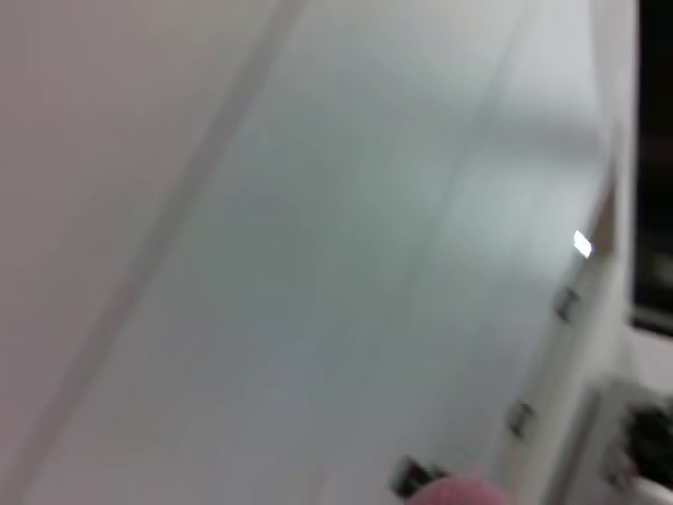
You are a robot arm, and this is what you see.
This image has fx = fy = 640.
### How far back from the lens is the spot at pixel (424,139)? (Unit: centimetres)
The spot at pixel (424,139) sits about 48.3 centimetres away.

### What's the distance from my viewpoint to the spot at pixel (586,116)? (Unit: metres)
Around 0.807 metres.

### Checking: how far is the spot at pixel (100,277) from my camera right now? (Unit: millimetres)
About 280 millimetres.

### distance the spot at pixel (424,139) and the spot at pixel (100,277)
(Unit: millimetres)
It comes to 282 millimetres.

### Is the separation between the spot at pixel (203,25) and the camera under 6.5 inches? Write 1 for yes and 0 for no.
0

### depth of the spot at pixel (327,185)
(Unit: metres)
The spot at pixel (327,185) sits about 0.396 metres away.

